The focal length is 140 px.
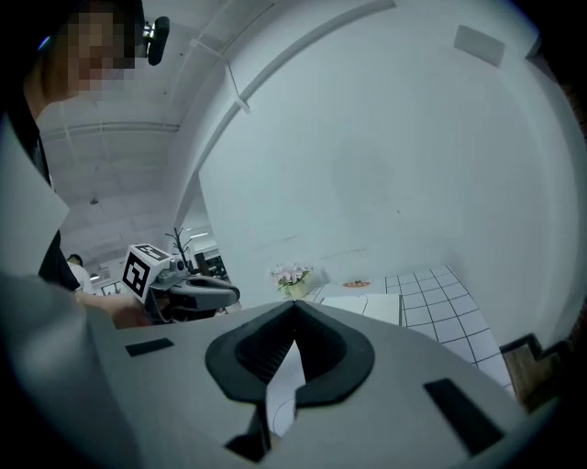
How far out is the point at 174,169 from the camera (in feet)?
6.177

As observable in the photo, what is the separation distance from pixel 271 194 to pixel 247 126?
1.836 feet

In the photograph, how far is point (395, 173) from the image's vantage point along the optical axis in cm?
44.3

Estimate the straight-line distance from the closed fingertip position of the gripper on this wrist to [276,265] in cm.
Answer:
83.6

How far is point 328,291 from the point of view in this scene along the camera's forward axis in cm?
61.2

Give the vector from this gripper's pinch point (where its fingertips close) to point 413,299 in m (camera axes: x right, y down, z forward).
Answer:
(0.373, 0.155, 0.222)

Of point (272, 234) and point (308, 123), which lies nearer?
point (308, 123)

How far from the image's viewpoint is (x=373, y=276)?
56.4 centimetres

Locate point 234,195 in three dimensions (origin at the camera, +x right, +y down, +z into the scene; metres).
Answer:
(-0.493, -0.305, 1.033)

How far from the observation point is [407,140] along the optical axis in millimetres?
381

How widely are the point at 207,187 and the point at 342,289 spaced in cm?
154.8

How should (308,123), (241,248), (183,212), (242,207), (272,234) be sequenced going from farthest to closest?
(183,212) → (241,248) → (242,207) → (272,234) → (308,123)

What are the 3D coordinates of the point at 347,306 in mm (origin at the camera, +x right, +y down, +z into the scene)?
(187, 266, 452)

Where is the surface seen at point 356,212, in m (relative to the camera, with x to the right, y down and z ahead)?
(0.262, -0.089, 0.567)

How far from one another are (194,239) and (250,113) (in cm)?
480.7

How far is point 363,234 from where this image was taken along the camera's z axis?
1.858 feet

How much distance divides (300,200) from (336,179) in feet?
0.700

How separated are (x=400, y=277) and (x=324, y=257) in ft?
1.200

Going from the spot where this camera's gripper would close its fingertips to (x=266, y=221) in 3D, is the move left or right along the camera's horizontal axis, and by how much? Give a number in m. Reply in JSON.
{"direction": "left", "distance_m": 0.184}

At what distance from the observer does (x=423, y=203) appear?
40.5 cm

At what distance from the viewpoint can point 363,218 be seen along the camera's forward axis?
0.553 meters

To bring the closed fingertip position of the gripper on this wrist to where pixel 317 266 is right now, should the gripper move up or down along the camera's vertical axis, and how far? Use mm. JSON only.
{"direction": "down", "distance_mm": 124}

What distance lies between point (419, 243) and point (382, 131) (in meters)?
0.469

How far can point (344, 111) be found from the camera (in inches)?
18.85

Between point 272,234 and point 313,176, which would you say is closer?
point 313,176

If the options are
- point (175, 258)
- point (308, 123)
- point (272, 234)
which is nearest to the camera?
point (175, 258)

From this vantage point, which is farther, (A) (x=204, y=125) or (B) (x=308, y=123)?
(A) (x=204, y=125)
